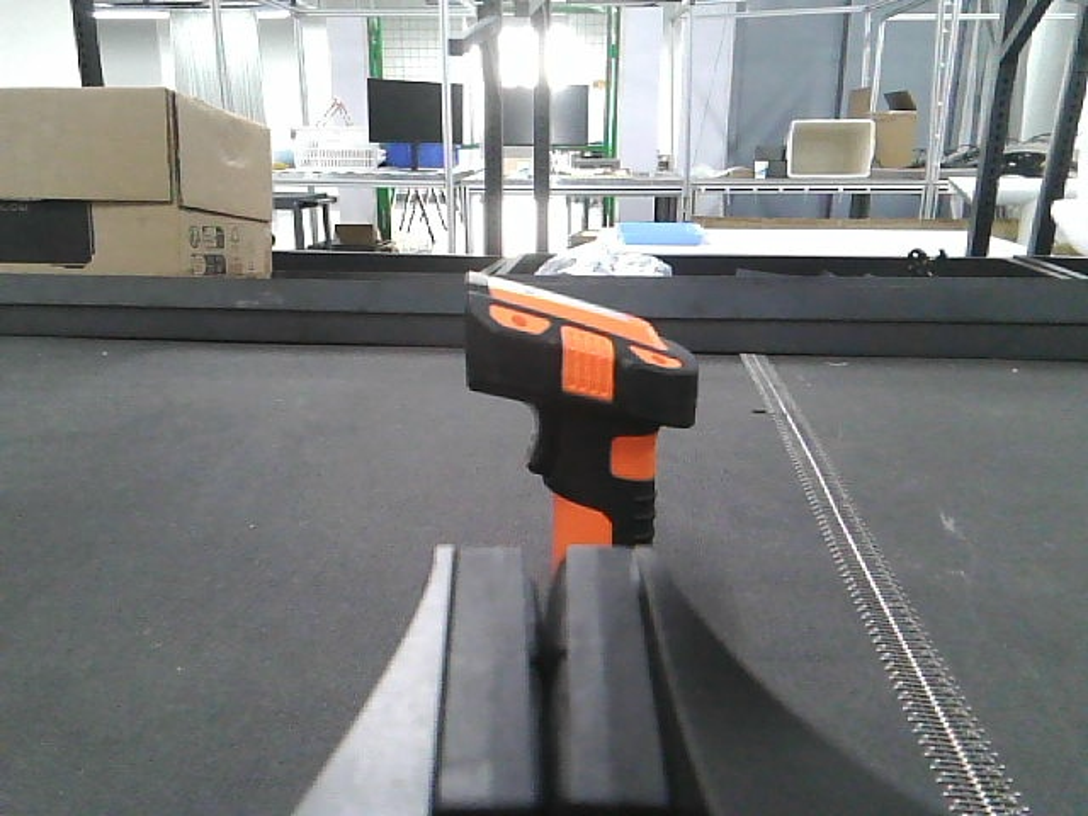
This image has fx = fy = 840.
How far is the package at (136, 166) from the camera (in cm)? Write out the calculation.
True size ≈ 21.5 cm
Edges: (136, 89), (136, 272)
Size in the image = 272 - 89 = 183 px
Depth = focal length * true size / size in the image = 840 * 21.5 / 183 = 98.7 cm
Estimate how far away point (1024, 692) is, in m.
0.378
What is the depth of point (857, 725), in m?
0.360
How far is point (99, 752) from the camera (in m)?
0.347
